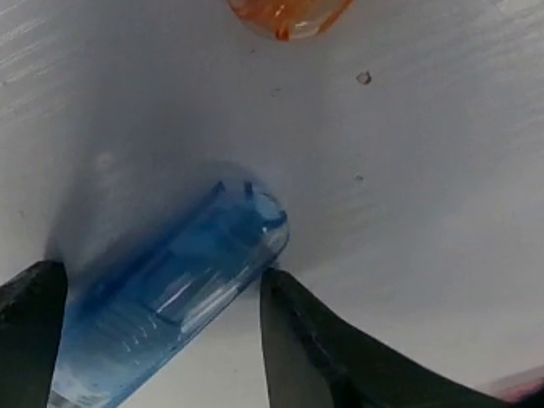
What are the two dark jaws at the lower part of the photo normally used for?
They are normally used for grasping and holding objects.
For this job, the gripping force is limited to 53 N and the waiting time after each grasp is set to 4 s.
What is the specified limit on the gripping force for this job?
53 N
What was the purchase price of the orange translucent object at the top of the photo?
The price of the orange object cannot be determined from the photo.
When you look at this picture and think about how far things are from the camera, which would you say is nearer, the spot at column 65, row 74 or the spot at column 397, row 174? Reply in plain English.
The spot at column 65, row 74, it seems.
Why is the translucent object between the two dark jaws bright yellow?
The translucent object between the jaws is blue, not yellow.
